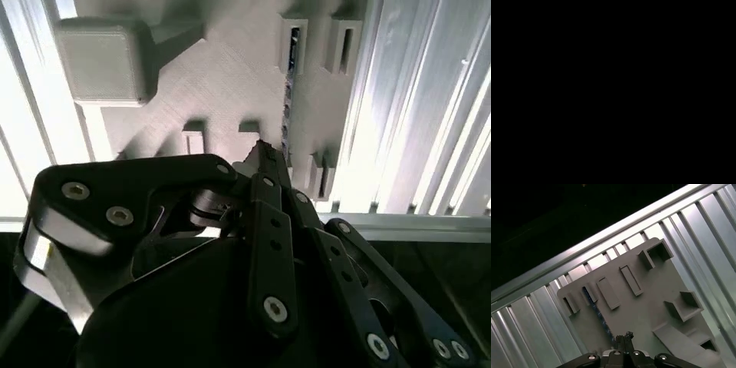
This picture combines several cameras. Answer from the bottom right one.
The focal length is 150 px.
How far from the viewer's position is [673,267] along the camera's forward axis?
269 millimetres

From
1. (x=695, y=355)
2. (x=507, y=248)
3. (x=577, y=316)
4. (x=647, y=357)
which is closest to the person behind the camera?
(x=647, y=357)

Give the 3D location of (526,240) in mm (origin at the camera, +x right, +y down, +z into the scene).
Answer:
(-611, -266, 1057)

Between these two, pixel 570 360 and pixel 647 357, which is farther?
pixel 570 360

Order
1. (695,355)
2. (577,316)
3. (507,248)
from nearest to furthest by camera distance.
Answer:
(695,355) → (577,316) → (507,248)

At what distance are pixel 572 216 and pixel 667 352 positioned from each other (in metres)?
1.06

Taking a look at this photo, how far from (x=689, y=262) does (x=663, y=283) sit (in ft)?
0.21

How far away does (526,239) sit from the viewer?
3.468 feet

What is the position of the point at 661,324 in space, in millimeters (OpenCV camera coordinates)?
(85, 81, 265)

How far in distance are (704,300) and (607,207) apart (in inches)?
38.41

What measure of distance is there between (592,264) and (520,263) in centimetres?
96.5

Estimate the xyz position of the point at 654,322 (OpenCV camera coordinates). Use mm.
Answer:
(74, 77, 265)

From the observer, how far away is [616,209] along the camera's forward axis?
105.5cm

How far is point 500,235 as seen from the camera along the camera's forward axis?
3.445ft

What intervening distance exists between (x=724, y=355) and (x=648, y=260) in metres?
0.23

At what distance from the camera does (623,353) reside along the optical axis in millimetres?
113

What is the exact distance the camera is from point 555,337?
0.27 m

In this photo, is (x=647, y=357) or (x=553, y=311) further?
(x=553, y=311)

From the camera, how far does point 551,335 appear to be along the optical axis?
269 mm

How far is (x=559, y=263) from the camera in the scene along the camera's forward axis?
27.6cm

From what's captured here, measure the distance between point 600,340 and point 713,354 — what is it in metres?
0.18

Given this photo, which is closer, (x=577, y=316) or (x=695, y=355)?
(x=695, y=355)

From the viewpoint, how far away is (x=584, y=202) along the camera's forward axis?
1.08m
